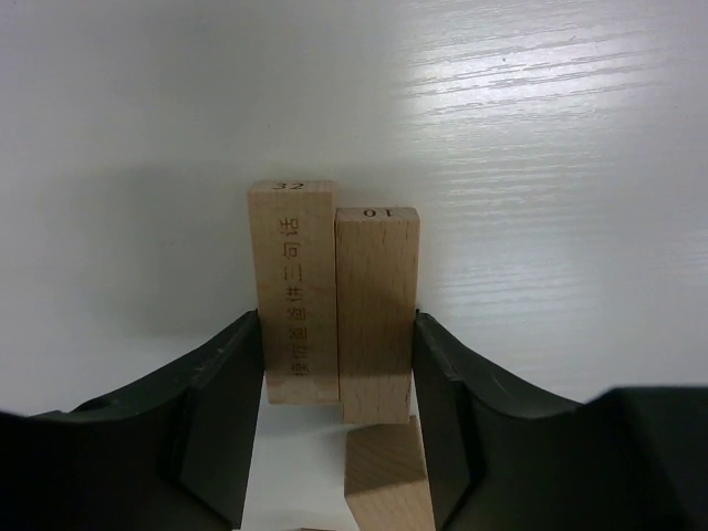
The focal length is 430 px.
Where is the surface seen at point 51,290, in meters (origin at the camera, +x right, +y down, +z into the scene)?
(-0.104, 0.008, 0.146)

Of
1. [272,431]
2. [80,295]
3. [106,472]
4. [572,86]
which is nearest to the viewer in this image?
[106,472]

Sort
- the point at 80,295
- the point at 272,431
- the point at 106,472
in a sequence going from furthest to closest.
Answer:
the point at 272,431, the point at 80,295, the point at 106,472

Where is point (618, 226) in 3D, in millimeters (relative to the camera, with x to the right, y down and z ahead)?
(84, -13, 138)

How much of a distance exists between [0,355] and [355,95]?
0.156 meters

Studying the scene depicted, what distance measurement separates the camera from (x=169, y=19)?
0.115 meters

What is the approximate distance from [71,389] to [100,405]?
0.378 ft

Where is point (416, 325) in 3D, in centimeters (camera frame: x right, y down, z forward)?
(1.7, 1.8, 13.0)

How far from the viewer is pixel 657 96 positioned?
0.404ft

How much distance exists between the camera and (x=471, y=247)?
0.141 m

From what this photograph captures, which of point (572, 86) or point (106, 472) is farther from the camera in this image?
point (572, 86)

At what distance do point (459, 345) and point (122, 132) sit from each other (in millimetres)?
113

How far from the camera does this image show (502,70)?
12.0 cm

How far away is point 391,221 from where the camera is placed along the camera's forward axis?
122mm

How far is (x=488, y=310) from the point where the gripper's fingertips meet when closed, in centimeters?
5.2

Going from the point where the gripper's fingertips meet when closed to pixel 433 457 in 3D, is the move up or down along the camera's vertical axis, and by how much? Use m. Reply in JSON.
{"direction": "down", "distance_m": 0.029}

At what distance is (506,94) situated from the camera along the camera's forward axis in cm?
12.3

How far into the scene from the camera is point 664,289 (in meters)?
0.147

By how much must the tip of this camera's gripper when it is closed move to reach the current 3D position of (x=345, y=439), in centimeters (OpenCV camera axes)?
(0.2, 5.1, 2.4)

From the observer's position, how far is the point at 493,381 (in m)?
0.084

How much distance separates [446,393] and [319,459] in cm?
10.9

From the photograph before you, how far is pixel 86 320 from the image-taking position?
0.495 feet

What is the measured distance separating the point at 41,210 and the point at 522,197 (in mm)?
151

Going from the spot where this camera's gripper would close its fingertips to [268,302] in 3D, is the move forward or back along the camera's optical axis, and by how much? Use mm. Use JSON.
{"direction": "back", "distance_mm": 18}

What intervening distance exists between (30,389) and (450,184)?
0.171 metres

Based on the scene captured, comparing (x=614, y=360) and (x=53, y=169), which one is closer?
(x=53, y=169)
